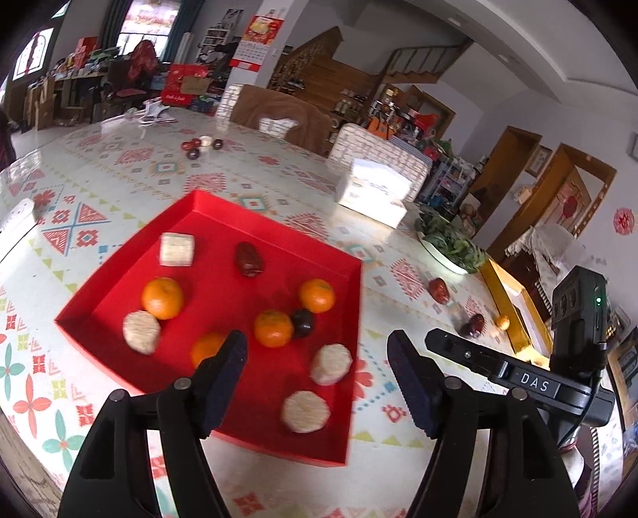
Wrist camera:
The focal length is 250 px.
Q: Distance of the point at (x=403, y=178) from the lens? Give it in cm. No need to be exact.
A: Roughly 48 cm.
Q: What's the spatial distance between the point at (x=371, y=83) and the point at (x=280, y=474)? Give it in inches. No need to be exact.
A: That's roughly 187 in.
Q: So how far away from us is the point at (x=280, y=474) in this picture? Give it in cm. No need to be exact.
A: Close to 13 cm.
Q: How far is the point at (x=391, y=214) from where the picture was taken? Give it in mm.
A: About 487 mm.
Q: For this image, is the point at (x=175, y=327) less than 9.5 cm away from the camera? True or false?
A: false
